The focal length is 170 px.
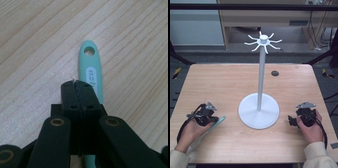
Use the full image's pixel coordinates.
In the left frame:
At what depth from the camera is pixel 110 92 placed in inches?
4.76

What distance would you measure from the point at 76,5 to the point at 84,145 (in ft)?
0.348

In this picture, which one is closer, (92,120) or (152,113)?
(92,120)

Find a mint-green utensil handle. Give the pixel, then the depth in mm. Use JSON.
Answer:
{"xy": [91, 70], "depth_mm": 101}

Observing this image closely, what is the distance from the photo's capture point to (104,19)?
0.441 ft

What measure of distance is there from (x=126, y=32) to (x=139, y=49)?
16 millimetres

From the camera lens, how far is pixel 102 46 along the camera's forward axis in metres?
0.129

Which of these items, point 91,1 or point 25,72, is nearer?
point 25,72

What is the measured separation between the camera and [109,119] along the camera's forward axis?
0.076m

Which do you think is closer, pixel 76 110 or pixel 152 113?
pixel 76 110

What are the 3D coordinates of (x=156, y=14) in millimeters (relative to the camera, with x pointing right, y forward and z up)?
(55, 141, 54)

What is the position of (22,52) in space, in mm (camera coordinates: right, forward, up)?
(-45, 118, 23)

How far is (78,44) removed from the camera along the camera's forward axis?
0.126 meters

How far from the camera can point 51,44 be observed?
123 mm

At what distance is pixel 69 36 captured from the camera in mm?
127

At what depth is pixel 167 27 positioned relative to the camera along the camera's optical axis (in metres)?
0.140

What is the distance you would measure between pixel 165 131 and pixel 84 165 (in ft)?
0.204

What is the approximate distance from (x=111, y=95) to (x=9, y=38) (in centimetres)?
8.5
